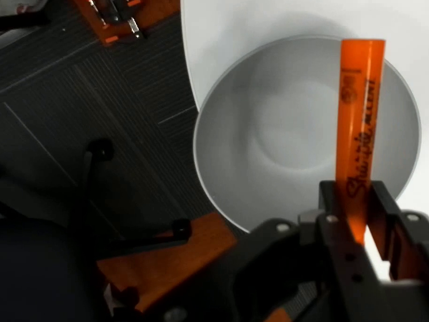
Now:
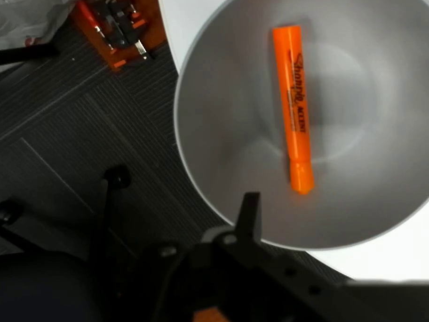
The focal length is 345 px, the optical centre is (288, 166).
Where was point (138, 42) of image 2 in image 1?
[131, 20]
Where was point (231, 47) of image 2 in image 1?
[241, 81]
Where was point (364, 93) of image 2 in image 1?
hidden
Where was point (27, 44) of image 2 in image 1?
[18, 11]
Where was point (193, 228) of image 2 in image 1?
[171, 204]
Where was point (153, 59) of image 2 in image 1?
[145, 38]
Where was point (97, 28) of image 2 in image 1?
[91, 1]
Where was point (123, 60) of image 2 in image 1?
[115, 36]
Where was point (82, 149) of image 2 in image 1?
[66, 119]
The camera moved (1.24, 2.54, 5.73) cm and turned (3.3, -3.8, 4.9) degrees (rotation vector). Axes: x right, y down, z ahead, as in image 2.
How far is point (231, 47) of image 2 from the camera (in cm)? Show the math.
In image 1: (241, 81)
Lens distortion: small
Without the rotation = (241, 81) rotated by (-3.3, 3.8, -4.9) degrees = (258, 106)
Parallax in y = 106 − 47 = 59 px
Pixels from centre = 106 − 166 = -60 px
Depth = (focal length × move down − pixels from centre × move ahead) / parallax = (345 × 2.54 − (-60) × 5.73) / 59 = (876.3 − (-343.8)) / 59 = 1220.1 / 59 = 20.7 cm
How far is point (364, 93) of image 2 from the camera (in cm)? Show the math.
In image 1: hidden, so can't triangulate
Depth ≈ 25.1 cm
